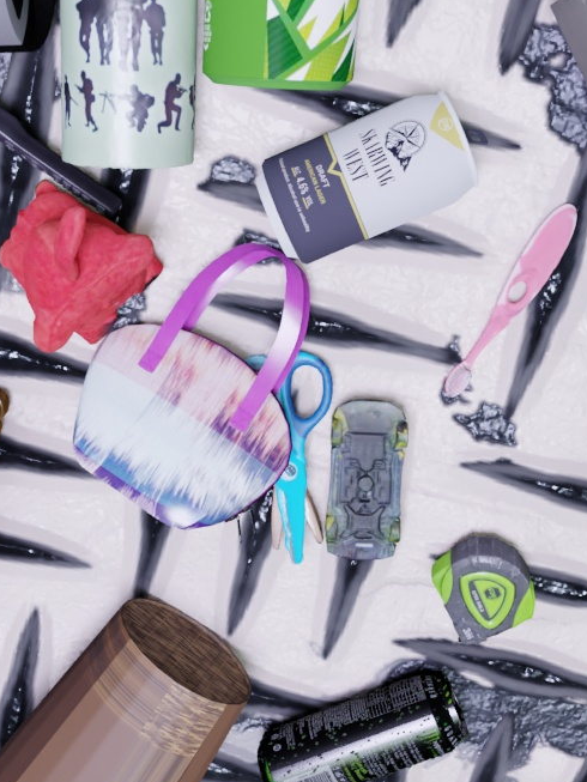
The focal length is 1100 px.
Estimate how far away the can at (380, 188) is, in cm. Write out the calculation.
Edge pixels: (267, 218), (465, 133)
Actual size parallel to the image plane ≈ 12.2 cm
Size in pixels = √((465 - 267)² + (218 - 133)²) = 215 px
Distance = focal length × actual size / size in pixels = 1100 × 12.2 / 215 = 62.4 cm
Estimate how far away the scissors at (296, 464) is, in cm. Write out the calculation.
Edge pixels: (256, 354), (301, 561)
Actual size parallel to the image plane ≈ 13.2 cm
Size in pixels = √((301 - 256)² + (561 - 354)²) = 212 px
Distance = focal length × actual size / size in pixels = 1100 × 13.2 / 212 = 68.5 cm
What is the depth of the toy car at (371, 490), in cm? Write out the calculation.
Edge pixels: (371, 399), (359, 561)
Actual size parallel to the image plane ≈ 10.2 cm
Size in pixels = √((371 - 359)² + (561 - 399)²) = 162 px
Distance = focal length × actual size / size in pixels = 1100 × 10.2 / 162 = 69.3 cm
